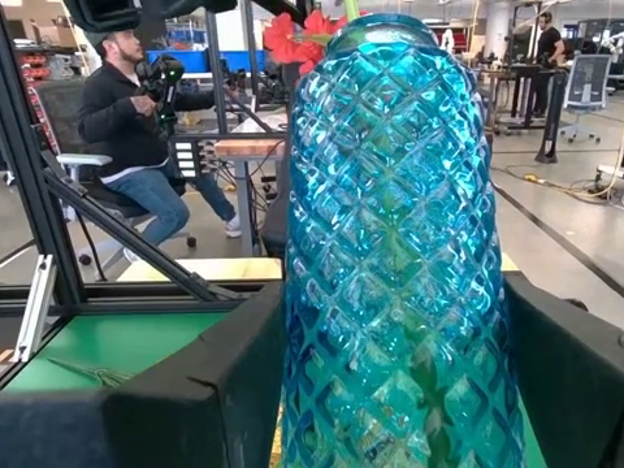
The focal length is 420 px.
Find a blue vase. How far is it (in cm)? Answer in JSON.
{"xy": [399, 390], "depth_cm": 8.5}
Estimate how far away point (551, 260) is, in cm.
271.9
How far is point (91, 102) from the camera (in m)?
1.864
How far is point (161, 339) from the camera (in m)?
0.609
